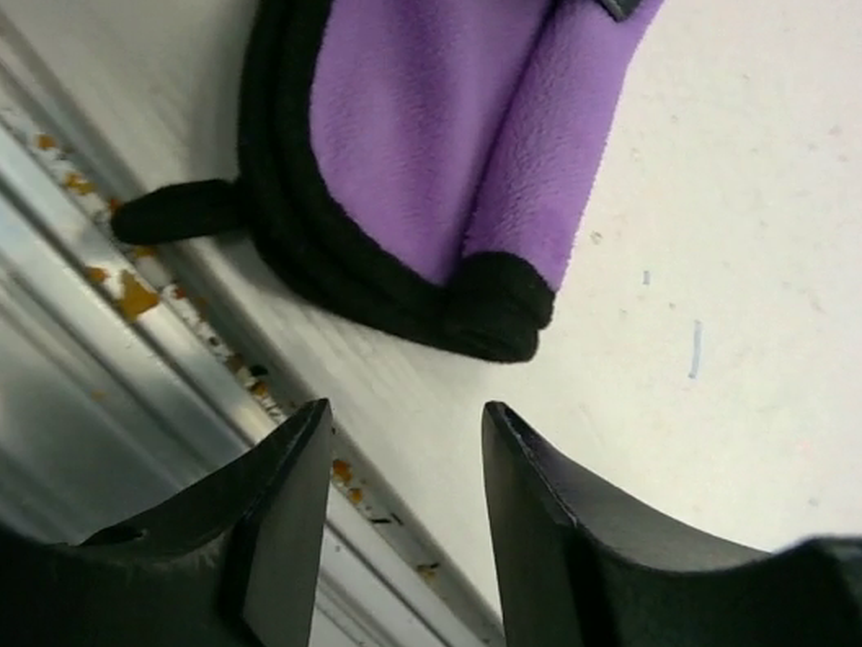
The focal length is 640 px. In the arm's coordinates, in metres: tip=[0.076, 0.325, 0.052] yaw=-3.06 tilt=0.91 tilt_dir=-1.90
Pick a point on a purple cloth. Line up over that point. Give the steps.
Purple cloth: at (469, 80)
Going straight down, the gripper lands at: (335, 391)
Gap right in the picture ≈ 0.026 m
Gap up in the picture ≈ 0.084 m
Picture right, in the arm's axes = (cos(yaw), sin(yaw)) = (cos(-3.06), sin(-3.06)) = (-0.997, -0.082)
Picture up, in the arm's axes = (-sin(yaw), cos(yaw)) = (0.082, -0.997)
Move = gap right × picture right + gap up × picture up = 0.026 × (-0.997, -0.082) + 0.084 × (0.082, -0.997) = (-0.019, -0.086) m
New position = tip + move = (0.076, 0.325) + (-0.019, -0.086) = (0.057, 0.239) m
Length of the move = √((-0.019)² + (-0.086)²) = 0.088 m
Lined up to begin with (within 0.02 m)? 0.088 ≥ 0.02, so no
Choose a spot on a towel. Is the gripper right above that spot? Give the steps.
Towel: at (433, 80)
Going straight down, the gripper lands at: (335, 391)
Gap right in the picture ≈ 0.016 m
Gap up in the picture ≈ 0.083 m
Picture right, in the arm's axes = (cos(yaw), sin(yaw)) = (cos(-3.06), sin(-3.06)) = (-0.997, -0.082)
Picture up, in the arm's axes = (-sin(yaw), cos(yaw)) = (0.082, -0.997)
Move = gap right × picture right + gap up × picture up = 0.016 × (-0.997, -0.082) + 0.083 × (0.082, -0.997) = (-0.009, -0.084) m
New position = tip + move = (0.076, 0.325) + (-0.009, -0.084) = (0.067, 0.241) m
Length of the move = √((-0.009)² + (-0.084)²) = 0.084 m
Lined up (within 0.02 m)? 0.084 ≥ 0.02, so no
